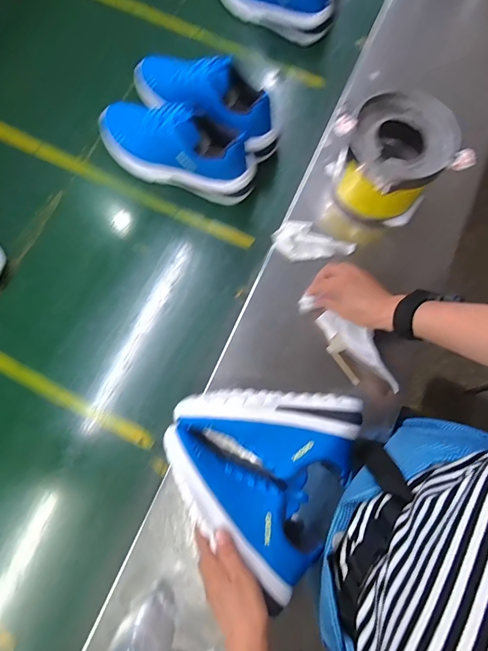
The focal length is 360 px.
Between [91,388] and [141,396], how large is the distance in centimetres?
7.5

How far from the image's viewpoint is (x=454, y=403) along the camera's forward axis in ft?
3.779

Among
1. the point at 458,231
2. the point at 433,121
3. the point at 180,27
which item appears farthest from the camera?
the point at 180,27

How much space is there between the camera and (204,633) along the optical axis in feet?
1.519

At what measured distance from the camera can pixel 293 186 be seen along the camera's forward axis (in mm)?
632

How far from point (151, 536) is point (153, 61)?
2.404 ft

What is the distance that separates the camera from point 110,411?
516 mm

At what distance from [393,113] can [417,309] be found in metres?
0.291

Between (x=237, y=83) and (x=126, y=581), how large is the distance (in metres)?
0.739

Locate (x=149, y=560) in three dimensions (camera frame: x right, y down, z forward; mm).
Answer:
(-126, 312, 479)

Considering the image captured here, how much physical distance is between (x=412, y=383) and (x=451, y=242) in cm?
70.3

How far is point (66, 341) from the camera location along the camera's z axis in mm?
566

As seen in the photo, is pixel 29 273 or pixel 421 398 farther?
pixel 421 398

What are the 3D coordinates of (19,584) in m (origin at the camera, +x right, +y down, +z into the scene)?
(-0.327, 0.378, 0.526)

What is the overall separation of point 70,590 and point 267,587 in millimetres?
379

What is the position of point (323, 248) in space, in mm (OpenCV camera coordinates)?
(122, -119, 556)

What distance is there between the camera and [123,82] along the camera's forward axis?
0.759m

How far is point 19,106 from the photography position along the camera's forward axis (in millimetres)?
741

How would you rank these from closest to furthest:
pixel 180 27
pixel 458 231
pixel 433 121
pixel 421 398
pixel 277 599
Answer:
1. pixel 277 599
2. pixel 433 121
3. pixel 458 231
4. pixel 180 27
5. pixel 421 398

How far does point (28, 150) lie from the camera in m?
0.628

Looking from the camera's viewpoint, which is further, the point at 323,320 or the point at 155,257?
the point at 155,257

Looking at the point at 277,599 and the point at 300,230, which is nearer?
the point at 277,599

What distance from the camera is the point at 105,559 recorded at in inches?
25.01
